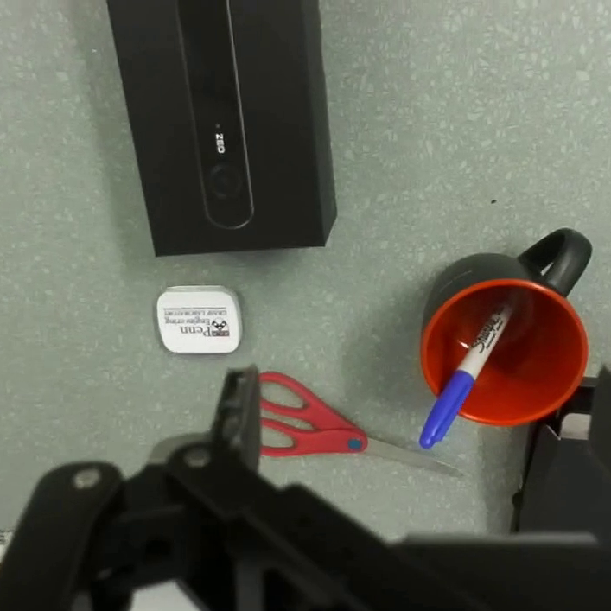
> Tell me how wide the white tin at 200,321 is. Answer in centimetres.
6.3 cm.
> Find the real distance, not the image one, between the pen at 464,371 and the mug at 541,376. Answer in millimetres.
54 mm.
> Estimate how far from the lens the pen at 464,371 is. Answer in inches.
14.4 in.
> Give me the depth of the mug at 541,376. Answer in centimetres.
38.3 cm.
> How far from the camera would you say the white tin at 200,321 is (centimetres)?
45.8 cm.
